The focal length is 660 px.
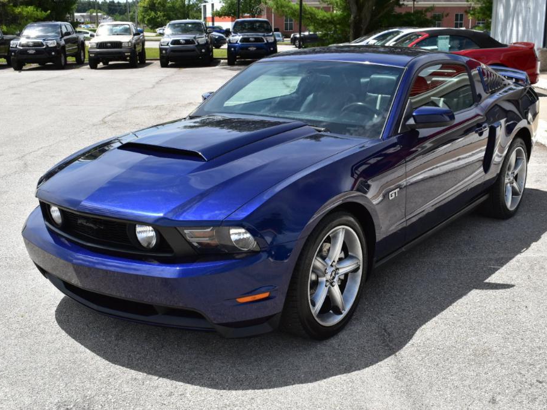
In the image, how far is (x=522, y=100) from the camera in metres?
5.96

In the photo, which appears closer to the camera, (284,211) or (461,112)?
(284,211)

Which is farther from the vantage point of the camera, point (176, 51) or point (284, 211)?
point (176, 51)

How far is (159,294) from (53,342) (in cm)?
90

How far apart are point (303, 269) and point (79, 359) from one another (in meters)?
1.26

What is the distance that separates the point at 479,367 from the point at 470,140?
212 cm

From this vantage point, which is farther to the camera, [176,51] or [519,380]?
[176,51]

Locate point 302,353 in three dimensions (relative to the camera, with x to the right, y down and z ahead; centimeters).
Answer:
(16, 79, 350)

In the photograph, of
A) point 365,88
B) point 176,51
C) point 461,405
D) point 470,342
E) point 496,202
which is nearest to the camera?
point 461,405

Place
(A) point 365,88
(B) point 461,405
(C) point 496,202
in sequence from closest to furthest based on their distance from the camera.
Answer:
1. (B) point 461,405
2. (A) point 365,88
3. (C) point 496,202

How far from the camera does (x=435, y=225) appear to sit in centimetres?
471

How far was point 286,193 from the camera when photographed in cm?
330

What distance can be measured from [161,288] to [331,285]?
1004 millimetres

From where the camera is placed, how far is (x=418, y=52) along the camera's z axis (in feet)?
16.1

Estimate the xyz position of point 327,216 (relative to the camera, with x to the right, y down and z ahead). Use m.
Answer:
(0.28, 0.06, 3.48)

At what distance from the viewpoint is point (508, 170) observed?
5.81 meters

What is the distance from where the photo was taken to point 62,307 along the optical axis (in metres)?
4.07

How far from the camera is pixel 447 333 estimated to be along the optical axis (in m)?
3.74

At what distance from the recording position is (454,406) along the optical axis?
303 cm

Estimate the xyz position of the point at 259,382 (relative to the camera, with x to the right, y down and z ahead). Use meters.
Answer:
(-0.07, 0.87, 3.24)

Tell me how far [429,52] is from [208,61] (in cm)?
2228

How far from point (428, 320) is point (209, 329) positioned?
4.68 ft

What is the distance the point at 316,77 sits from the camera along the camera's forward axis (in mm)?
4672
